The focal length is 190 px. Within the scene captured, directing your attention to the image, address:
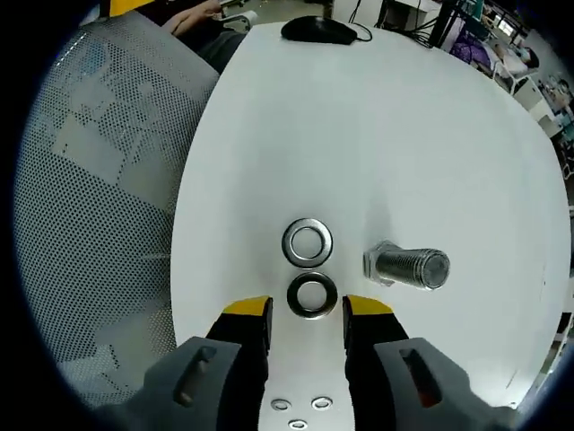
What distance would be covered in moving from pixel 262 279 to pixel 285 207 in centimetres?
5.7

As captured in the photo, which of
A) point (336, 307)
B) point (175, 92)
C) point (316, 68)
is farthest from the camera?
point (316, 68)

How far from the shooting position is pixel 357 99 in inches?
6.42

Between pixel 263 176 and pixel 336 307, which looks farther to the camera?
pixel 263 176

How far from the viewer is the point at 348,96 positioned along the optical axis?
6.47 inches

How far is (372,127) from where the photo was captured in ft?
0.509

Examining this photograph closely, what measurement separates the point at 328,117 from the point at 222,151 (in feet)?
0.339

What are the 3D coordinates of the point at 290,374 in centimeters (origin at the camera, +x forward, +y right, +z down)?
(11.6, -0.8, 13.5)

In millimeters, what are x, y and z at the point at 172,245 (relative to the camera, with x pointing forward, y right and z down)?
(142, -116, 29)

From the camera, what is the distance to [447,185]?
141mm

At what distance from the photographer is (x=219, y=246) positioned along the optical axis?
0.461 feet

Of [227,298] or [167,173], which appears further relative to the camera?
[167,173]

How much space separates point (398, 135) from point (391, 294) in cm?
14.3

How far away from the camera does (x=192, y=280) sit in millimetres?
136

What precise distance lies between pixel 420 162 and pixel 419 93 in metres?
0.109

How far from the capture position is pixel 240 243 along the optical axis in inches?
5.52

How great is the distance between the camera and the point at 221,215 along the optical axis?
145mm

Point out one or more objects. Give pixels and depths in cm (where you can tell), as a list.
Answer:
- mesh chair (98, 162)
- threaded stud (408, 266): 7.7 cm
- white table (412, 125): 15.5 cm
